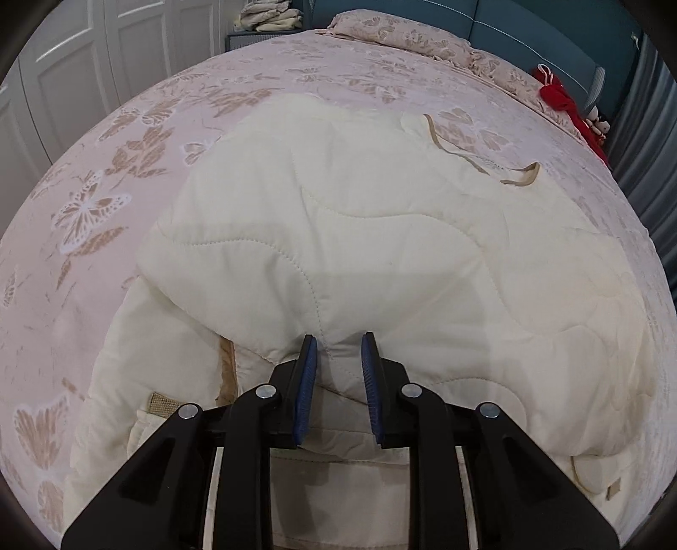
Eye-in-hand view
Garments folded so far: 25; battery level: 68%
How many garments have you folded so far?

I have folded 25 garments so far.

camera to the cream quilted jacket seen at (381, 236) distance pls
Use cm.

13 cm

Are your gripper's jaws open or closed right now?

My gripper is open, with a gap between the two fingertips.

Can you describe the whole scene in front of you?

I'm looking down at a cream quilted garment spread on a bed with a pink floral and butterfly-patterned cover. Behind it are matching pillows and a dark teal headboard, with white cupboard doors on the left and a grey-blue curtain on the right. My two black gripper fingers reach in from the bottom of the view.

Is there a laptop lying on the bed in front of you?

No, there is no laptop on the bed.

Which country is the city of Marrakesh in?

Morocco

